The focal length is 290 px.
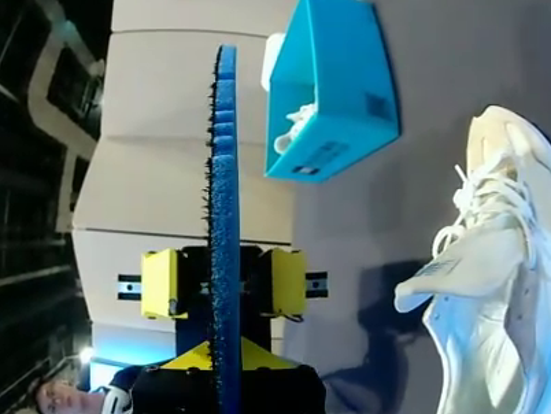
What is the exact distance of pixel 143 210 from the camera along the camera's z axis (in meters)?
1.60

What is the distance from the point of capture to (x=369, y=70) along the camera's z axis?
414mm

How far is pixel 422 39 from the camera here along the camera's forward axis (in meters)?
0.33

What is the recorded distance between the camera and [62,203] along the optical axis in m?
4.18

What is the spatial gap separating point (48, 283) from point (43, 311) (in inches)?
21.45

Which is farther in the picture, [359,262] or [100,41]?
[100,41]

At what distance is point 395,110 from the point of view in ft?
1.35

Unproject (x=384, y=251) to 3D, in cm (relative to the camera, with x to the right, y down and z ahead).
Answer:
(17.5, 6.7, 43.5)

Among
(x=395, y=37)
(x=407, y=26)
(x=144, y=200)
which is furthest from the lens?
(x=144, y=200)

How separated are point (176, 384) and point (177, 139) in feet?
6.67

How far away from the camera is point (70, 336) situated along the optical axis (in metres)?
4.21

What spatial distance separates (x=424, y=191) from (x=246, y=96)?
1.77m

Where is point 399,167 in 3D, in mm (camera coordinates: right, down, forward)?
(191, -62, 413)

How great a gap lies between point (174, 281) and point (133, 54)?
211.2 cm

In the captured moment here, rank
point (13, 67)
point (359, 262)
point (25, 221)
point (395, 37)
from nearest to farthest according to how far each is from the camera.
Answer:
point (395, 37)
point (359, 262)
point (13, 67)
point (25, 221)

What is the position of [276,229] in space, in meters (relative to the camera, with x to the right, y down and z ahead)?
(0.005, 0.136, 1.748)

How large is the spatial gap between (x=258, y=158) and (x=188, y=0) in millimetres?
1273

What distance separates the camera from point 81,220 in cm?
146.2

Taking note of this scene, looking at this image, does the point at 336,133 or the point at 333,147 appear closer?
the point at 336,133

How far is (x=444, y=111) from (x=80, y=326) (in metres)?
6.28

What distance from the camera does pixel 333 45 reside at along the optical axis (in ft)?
1.33

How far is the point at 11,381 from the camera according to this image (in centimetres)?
236.7
